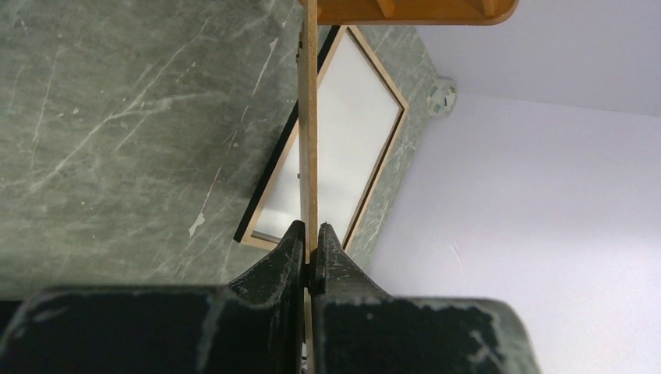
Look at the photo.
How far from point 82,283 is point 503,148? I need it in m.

About 0.970 m

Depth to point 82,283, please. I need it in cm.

About 40.0 cm

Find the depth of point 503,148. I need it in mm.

About 928 mm

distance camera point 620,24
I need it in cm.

About 58.7 cm

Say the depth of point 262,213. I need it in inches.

About 23.3 in

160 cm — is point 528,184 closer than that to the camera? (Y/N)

Y

